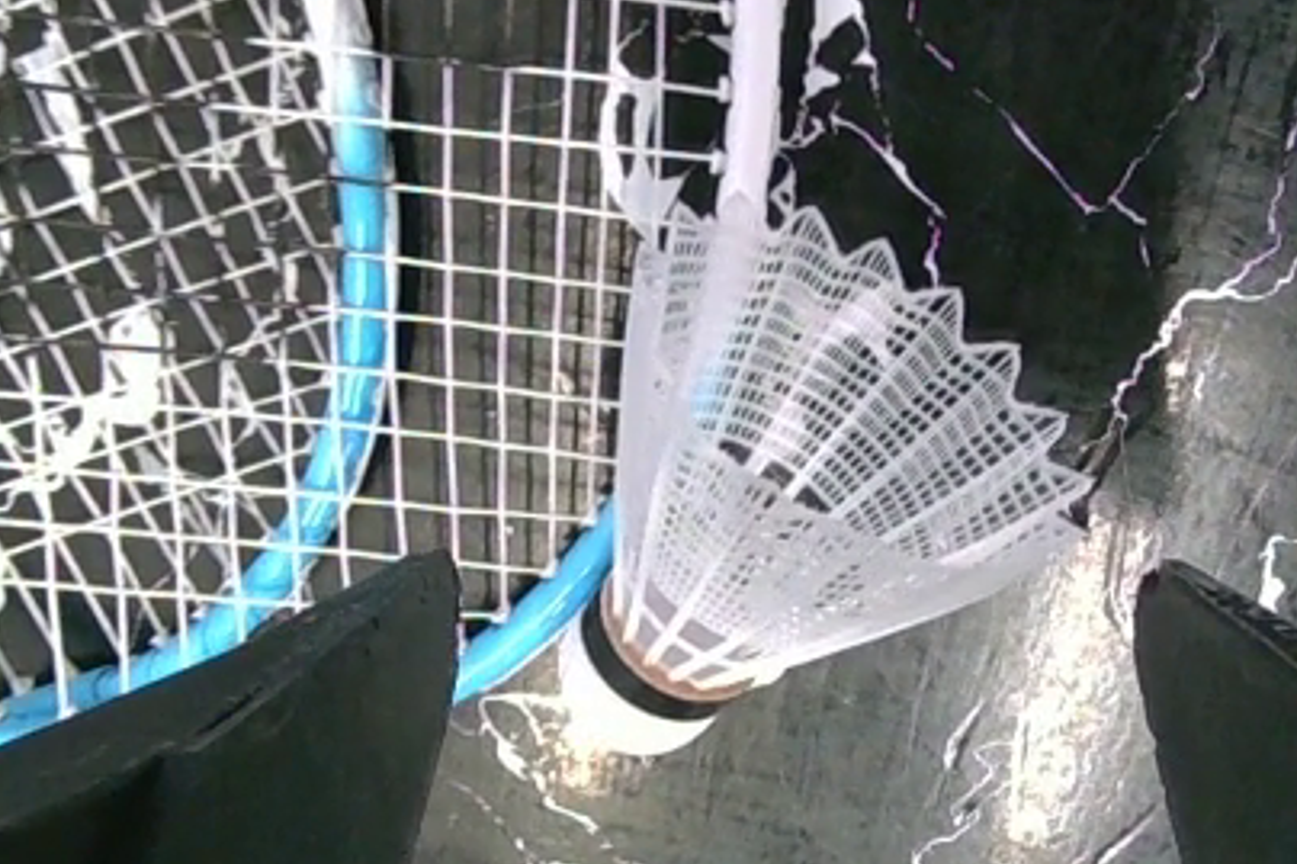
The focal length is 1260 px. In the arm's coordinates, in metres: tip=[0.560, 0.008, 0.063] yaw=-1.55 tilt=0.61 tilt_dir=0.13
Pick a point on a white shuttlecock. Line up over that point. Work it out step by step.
White shuttlecock: at (839, 473)
Going straight down, the gripper lands at: (819, 477)
Error right in the picture ≈ 0.003 m
Error up in the picture ≈ 0.000 m
Picture right, in the arm's axes = (cos(yaw), sin(yaw)) = (cos(-1.55), sin(-1.55)) = (0.021, -1.000)
Picture up, in the arm's axes = (-sin(yaw), cos(yaw)) = (1.000, 0.021)
Move = error right · picture right + error up · picture up = 0.003 · (0.021, -1.000) + 0.000 · (1.000, 0.021) = (0.000, -0.003) m
Goal = tip + move = (0.560, 0.008) + (0.000, -0.003) = (0.560, 0.005) m
Distance to move = √(0.000² + (-0.003)²) = 0.003 m
Lined up before moving (within 0.02 m)? 0.003 < 0.02, so yes
